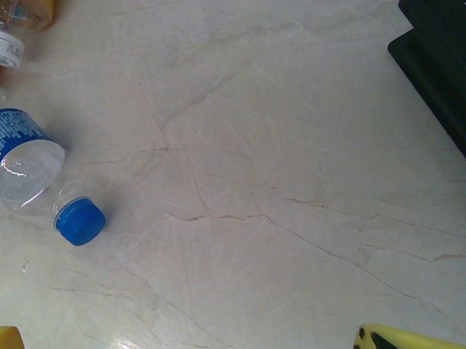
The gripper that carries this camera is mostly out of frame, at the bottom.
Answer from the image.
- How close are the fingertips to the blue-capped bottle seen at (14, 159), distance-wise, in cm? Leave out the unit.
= 19.7
